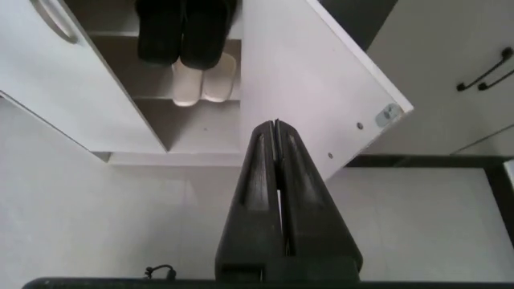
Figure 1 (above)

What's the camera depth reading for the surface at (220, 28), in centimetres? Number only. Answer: 49.6
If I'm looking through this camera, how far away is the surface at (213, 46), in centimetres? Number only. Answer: 48.8
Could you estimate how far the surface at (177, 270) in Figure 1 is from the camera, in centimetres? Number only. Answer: 84.8
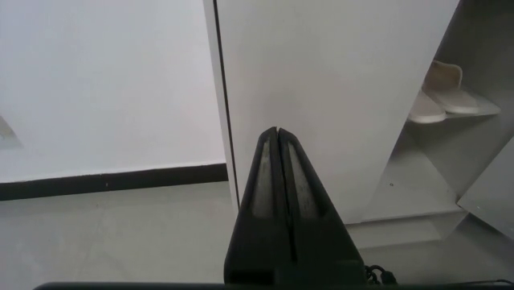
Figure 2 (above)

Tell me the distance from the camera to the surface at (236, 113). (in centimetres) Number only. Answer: 28.3
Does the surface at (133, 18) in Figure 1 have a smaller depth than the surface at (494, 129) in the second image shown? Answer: No
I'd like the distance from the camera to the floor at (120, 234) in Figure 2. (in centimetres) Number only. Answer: 62.7
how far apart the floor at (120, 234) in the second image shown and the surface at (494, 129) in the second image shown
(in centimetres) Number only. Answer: 78.2
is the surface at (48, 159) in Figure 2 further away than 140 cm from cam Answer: No
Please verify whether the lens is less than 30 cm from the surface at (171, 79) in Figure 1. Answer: No
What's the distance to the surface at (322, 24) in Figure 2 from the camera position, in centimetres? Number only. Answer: 23.2
